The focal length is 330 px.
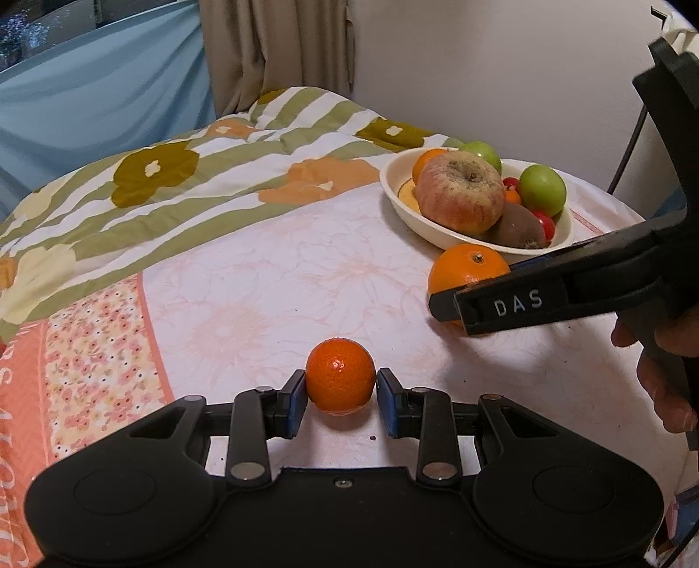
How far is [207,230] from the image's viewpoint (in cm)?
56.9

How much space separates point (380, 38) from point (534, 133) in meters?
0.731

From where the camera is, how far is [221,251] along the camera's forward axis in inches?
10.31

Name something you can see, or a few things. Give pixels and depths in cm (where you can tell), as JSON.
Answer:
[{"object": "bowl", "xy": [393, 184]}, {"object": "small mandarin", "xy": [340, 376], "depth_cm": 13.4}]

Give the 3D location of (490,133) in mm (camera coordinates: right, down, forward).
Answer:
(492, -568, 907)

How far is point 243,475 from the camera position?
60mm

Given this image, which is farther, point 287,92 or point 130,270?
point 287,92

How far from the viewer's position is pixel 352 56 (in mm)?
1144

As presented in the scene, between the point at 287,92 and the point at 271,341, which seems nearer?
the point at 271,341

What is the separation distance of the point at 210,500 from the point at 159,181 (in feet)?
2.719

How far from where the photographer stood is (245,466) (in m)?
0.063

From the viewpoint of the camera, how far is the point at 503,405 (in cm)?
9.1

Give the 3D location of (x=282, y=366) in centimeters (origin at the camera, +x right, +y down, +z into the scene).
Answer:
(-3.7, 3.8, 19.1)

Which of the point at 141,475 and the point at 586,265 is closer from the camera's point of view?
the point at 141,475

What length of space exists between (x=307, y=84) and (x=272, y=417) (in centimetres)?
147.1

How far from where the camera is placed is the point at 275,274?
0.243 metres

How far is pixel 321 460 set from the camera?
0.154 m

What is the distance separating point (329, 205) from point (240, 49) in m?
1.038
